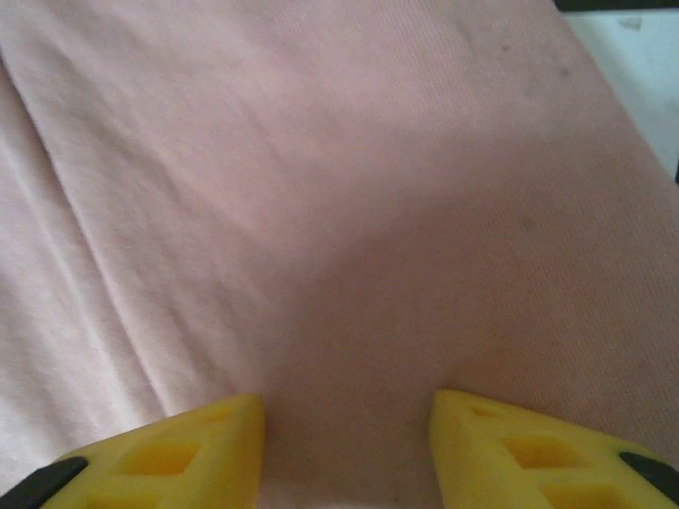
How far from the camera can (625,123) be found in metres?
0.08

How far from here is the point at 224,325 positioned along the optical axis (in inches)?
4.16

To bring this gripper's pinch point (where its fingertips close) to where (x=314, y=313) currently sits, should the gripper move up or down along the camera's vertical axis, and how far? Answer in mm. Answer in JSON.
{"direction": "up", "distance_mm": 22}

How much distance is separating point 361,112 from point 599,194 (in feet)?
0.17

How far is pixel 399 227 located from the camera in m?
0.09

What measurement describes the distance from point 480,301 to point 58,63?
0.13 m

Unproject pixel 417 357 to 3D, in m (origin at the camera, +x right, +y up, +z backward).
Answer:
(0.017, -0.022, -0.093)

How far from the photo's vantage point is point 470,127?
0.09m

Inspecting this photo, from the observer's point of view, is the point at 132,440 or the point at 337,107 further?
the point at 337,107

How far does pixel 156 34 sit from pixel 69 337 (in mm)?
87

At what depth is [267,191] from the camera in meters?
0.10

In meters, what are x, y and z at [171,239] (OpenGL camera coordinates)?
(-0.044, 0.005, -0.108)

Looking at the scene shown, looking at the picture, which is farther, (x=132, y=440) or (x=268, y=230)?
(x=268, y=230)

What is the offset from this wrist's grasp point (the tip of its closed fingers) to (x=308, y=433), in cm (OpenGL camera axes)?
(-1.0, -0.8, -0.9)

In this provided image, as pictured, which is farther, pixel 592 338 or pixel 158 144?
pixel 158 144

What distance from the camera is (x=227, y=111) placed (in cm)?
10.1

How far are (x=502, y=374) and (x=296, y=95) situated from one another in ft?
0.25

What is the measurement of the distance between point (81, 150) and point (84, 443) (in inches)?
3.32

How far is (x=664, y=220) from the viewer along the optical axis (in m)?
0.08

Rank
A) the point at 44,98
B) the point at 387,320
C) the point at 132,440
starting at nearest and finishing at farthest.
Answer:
the point at 132,440, the point at 387,320, the point at 44,98

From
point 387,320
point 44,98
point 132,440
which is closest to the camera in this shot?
point 132,440

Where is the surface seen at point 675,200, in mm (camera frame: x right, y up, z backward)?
(63, 11, -78)

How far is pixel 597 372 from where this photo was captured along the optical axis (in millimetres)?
83

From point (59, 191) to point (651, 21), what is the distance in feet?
0.47

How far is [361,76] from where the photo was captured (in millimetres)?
92

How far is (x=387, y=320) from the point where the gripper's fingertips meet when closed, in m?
0.02

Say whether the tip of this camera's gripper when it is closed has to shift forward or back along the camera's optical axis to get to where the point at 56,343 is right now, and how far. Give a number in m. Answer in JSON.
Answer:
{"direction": "forward", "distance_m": 0.028}
